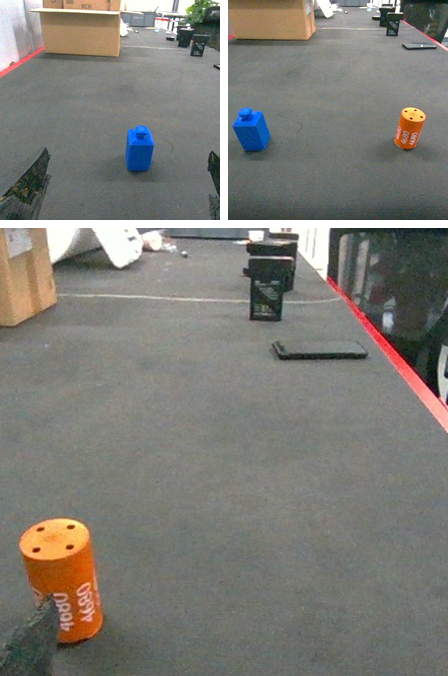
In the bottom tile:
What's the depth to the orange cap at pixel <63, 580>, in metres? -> About 0.341 metres.
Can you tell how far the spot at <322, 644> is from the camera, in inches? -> About 14.9 inches.
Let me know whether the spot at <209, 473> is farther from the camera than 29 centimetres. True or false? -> True.
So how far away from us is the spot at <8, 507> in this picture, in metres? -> About 0.531 metres.
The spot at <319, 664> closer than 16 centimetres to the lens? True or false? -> False.
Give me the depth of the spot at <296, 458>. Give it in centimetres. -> About 65.3 centimetres.
